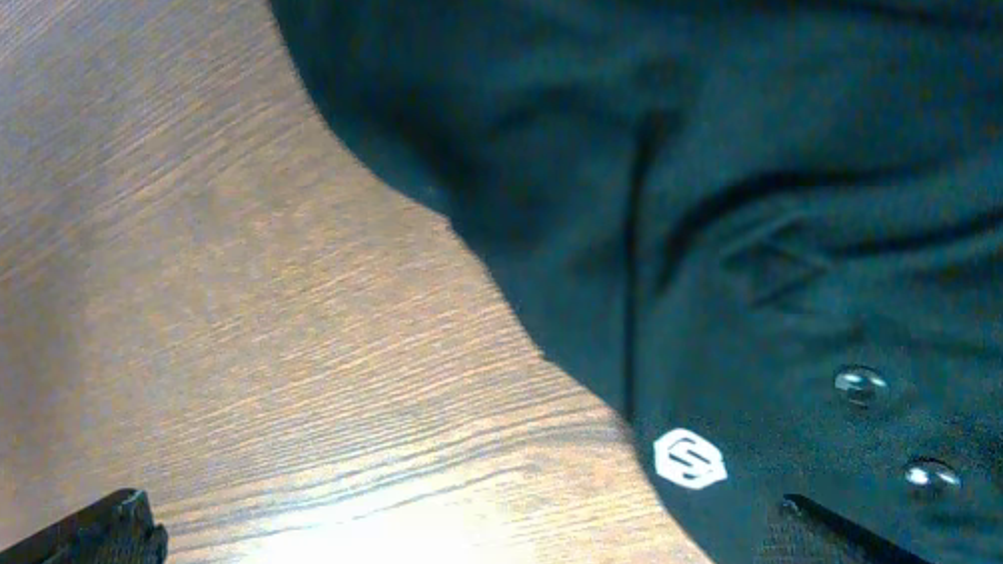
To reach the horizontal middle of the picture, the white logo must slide left.
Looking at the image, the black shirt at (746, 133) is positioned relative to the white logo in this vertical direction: up.
